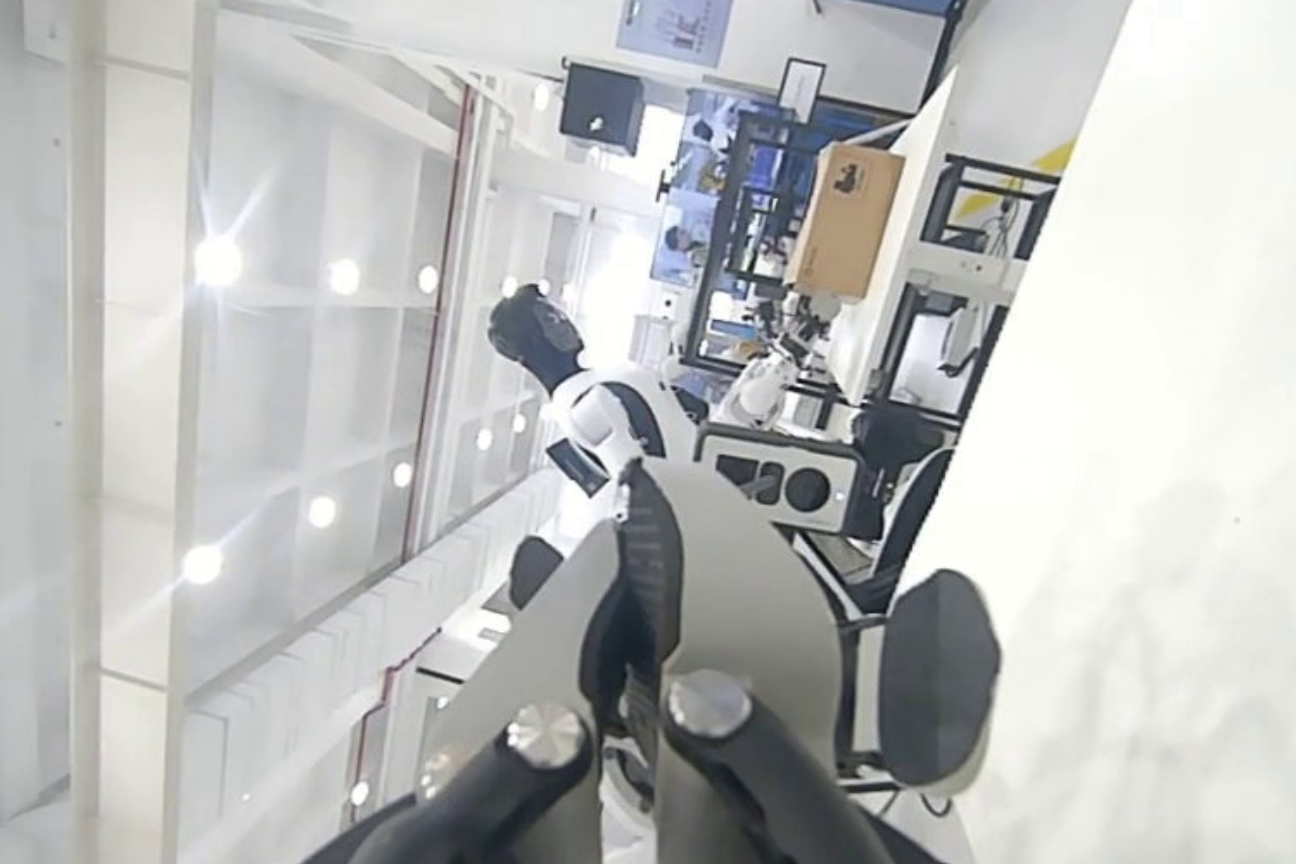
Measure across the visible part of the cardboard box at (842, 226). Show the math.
Real size ≈ 32.1 cm
Endpoints: (824, 293), (865, 147)
Apparent size = sqrt((865 - 824)^2 + (293 - 147)^2) = 152 px
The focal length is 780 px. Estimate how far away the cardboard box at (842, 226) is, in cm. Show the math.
Depth = focal length * real size / apparent size = 780 * 32.1 / 152 = 164.7 cm
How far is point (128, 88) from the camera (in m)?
3.086
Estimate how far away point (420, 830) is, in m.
0.075
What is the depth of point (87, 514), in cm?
349.4
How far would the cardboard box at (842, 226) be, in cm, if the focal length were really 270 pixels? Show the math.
Depth = focal length * real size / apparent size = 270 * 32.1 / 152 = 57.0 cm
